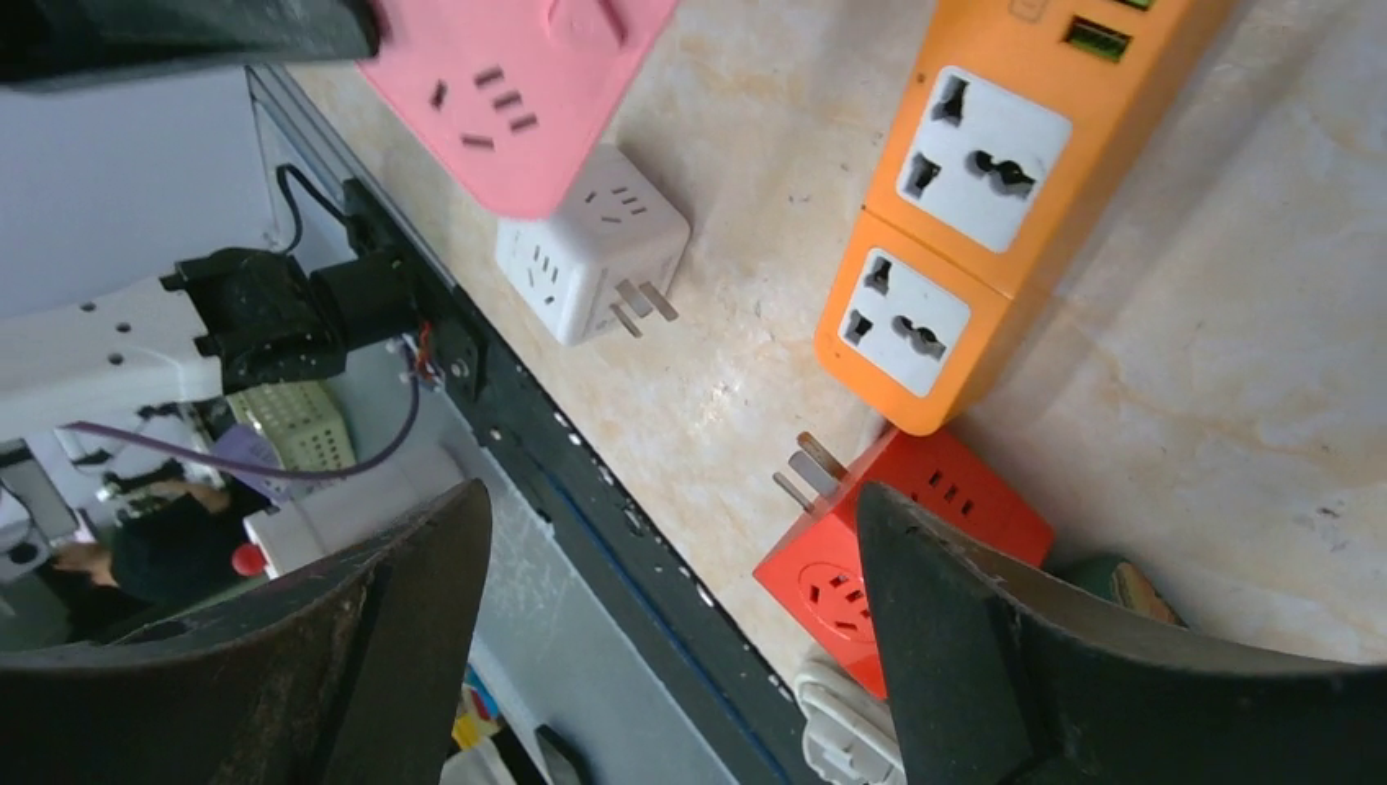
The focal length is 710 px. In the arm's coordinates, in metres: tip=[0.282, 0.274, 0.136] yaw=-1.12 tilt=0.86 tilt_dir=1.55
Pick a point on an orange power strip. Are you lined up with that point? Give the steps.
Orange power strip: pixel (982, 213)
Where the gripper would land if lowered vertically: (901, 362)
Error right in the picture ~ 0.015 m
Error up in the picture ~ 0.047 m
Picture right, in the arm's axes = (cos(yaw), sin(yaw)) = (cos(-1.12), sin(-1.12)) = (0.436, -0.900)
Picture up, in the arm's axes = (-sin(yaw), cos(yaw)) = (0.900, 0.436)
Move = error right * picture right + error up * picture up = 0.015 * (0.436, -0.900) + 0.047 * (0.900, 0.436) = (0.049, 0.007) m
Goal = tip + move = (0.282, 0.274) + (0.049, 0.007) = (0.331, 0.281) m
Distance to move = sqrt(0.049**2 + 0.007**2) = 0.049 m
Lined up (within 0.02 m)? 0.049 >= 0.02, so no
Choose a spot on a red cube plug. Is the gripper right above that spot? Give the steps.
Red cube plug: pixel (833, 586)
Where the gripper would land if lowered vertically: (901, 362)
Error right in the picture ~ 0.006 m, ignoring height (the point only appears left of the landing spot because of the viewpoint)
Error up in the picture ~ -0.063 m
Picture right, in the arm's axes = (cos(yaw), sin(yaw)) = (cos(-1.12), sin(-1.12)) = (0.436, -0.900)
Picture up, in the arm's axes = (-sin(yaw), cos(yaw)) = (0.900, 0.436)
Move = error right * picture right + error up * picture up = 0.006 * (0.436, -0.900) + (-0.063) * (0.900, 0.436) = (-0.054, -0.033) m
Goal = tip + move = (0.282, 0.274) + (-0.054, -0.033) = (0.228, 0.241) m
Distance to move = sqrt((-0.054)**2 + (-0.033)**2) = 0.063 m
Lined up (within 0.02 m)? 0.063 >= 0.02, so no
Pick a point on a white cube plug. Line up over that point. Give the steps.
White cube plug: pixel (589, 246)
Where the gripper would land if lowered vertically: (901, 362)
Error right in the picture ~ -0.124 m
Error up in the picture ~ 0.009 m
Picture right, in the arm's axes = (cos(yaw), sin(yaw)) = (cos(-1.12), sin(-1.12)) = (0.436, -0.900)
Picture up, in the arm's axes = (-sin(yaw), cos(yaw)) = (0.900, 0.436)
Move = error right * picture right + error up * picture up = -0.124 * (0.436, -0.900) + 0.009 * (0.900, 0.436) = (-0.046, 0.116) m
Goal = tip + move = (0.282, 0.274) + (-0.046, 0.116) = (0.236, 0.390) m
Distance to move = sqrt((-0.046)**2 + 0.116**2) = 0.125 m
Already lined up (within 0.02 m)? 0.125 >= 0.02, so no
